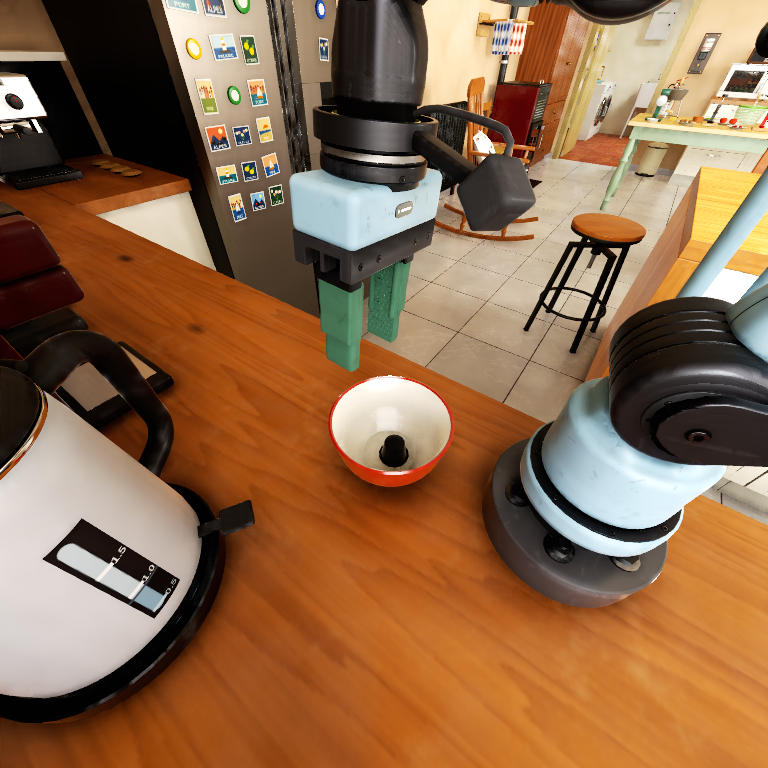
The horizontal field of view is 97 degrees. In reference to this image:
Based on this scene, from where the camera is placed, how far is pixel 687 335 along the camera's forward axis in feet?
0.614

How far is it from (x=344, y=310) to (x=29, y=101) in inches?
63.06

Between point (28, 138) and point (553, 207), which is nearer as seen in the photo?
point (28, 138)

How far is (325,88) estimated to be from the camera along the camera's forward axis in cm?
138.2

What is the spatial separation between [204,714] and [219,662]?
0.098 ft

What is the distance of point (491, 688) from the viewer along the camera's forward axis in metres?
0.265

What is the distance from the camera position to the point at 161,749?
23.9 cm

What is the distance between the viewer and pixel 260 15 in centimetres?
108.7

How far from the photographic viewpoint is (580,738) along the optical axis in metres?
0.247

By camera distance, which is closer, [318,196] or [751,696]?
[318,196]

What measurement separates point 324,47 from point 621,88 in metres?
8.984

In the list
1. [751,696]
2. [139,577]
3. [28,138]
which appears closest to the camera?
[139,577]

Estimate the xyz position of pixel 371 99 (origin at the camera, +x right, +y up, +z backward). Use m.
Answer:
(-0.006, 0.139, -0.166)

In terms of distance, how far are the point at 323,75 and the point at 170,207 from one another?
804mm

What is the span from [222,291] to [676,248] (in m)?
1.328

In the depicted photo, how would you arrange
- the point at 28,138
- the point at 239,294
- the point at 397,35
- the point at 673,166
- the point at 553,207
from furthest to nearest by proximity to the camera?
the point at 673,166
the point at 553,207
the point at 28,138
the point at 239,294
the point at 397,35

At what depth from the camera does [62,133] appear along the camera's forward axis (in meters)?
1.362

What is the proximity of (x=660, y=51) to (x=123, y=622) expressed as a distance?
34.207 ft

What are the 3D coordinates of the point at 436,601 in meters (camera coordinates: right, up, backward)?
(0.047, -0.196, -0.306)

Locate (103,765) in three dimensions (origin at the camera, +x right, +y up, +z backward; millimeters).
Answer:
(-193, -263, -233)

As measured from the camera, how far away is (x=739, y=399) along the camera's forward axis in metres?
0.166

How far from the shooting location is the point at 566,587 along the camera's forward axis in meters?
0.283

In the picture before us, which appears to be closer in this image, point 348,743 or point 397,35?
point 397,35
